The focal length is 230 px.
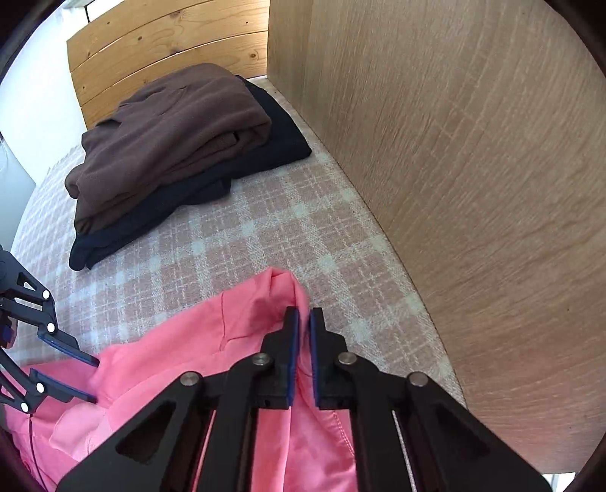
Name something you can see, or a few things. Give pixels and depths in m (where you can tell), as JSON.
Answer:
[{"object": "slatted headboard", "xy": [167, 38]}, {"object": "wooden panel", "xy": [474, 189], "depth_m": 0.083}, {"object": "folded brown garment", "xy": [171, 133], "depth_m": 0.143}]

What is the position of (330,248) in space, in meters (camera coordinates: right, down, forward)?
(0.018, -0.003, 0.160)

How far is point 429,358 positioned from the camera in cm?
12.2

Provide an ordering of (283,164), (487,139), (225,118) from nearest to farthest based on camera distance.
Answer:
(487,139)
(225,118)
(283,164)

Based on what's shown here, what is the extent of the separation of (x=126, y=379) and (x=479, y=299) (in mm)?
225

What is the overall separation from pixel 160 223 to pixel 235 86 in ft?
0.471

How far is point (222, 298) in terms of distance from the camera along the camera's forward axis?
0.451 feet

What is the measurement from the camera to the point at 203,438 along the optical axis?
55 millimetres

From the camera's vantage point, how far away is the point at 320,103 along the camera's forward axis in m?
0.190

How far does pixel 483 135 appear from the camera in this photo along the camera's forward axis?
6.7 cm

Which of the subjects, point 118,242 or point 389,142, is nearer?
point 389,142

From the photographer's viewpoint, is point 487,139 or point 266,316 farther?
point 266,316

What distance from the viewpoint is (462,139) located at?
7.8 centimetres

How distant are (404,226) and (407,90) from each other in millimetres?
85

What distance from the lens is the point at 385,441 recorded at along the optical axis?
0.142ft

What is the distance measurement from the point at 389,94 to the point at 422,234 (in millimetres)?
88

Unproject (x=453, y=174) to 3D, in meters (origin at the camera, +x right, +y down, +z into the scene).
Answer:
(0.072, -0.038, 0.091)

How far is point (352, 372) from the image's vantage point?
72 millimetres
